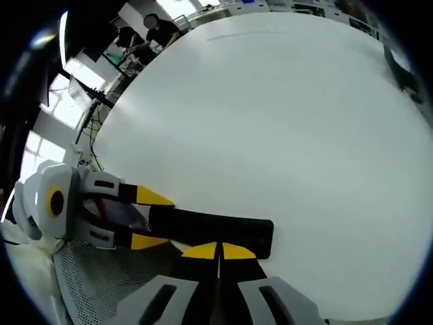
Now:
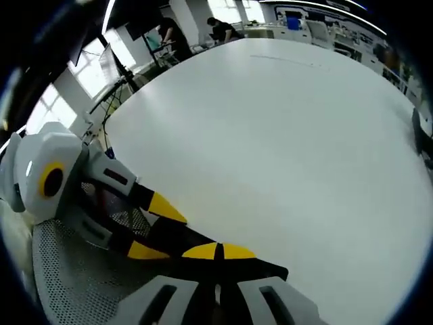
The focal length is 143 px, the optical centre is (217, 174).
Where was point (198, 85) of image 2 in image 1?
[164, 82]
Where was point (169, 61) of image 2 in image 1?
[136, 69]
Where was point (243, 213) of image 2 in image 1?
[225, 182]
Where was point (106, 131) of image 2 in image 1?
[95, 153]
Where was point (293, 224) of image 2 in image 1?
[276, 180]
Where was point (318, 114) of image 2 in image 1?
[280, 72]
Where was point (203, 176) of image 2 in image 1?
[184, 160]
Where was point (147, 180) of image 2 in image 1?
[139, 181]
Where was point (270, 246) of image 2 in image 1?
[258, 207]
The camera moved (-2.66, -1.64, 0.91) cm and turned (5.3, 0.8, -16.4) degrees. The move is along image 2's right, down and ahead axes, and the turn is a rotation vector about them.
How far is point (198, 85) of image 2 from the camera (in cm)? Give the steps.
Match in image 1: (164, 82)
Lens distortion: too large to triangulate
Estimated depth ≈ 34.2 cm
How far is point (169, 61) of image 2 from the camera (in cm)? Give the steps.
Match in image 1: (136, 69)
Lens distortion: too large to triangulate
Estimated depth ≈ 151.4 cm
